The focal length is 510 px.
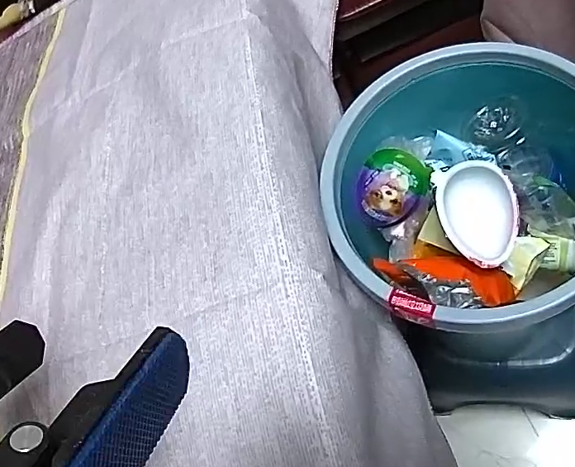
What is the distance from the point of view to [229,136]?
34.3cm

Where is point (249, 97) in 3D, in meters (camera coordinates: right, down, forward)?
(-0.030, -0.097, 0.359)

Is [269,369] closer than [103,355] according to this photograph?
Yes

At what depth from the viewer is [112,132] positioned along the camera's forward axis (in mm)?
403

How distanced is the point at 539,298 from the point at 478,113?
0.650 feet

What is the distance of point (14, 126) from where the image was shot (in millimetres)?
488

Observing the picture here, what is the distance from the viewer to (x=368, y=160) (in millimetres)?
387

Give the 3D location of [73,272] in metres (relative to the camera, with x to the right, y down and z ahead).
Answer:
(-0.159, 0.031, 0.350)

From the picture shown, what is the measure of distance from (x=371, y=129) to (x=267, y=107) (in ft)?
0.322

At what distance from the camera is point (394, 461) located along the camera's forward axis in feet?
0.854

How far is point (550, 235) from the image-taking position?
36.6cm

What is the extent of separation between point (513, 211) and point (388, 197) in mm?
96

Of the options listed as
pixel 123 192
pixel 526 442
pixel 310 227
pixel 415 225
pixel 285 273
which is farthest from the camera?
pixel 526 442

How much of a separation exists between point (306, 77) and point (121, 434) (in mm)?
416

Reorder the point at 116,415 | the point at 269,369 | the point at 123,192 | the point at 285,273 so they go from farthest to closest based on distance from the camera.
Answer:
the point at 123,192 > the point at 285,273 > the point at 269,369 > the point at 116,415

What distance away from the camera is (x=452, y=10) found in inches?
25.55

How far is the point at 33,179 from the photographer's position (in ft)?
1.406

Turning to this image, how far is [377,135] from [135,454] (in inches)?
14.16

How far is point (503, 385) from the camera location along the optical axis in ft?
1.714

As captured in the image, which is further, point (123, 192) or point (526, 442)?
point (526, 442)

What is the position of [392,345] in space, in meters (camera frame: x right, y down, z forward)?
(0.073, 0.081, 0.352)

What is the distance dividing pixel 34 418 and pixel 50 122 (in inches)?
11.03

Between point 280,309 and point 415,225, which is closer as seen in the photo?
point 280,309
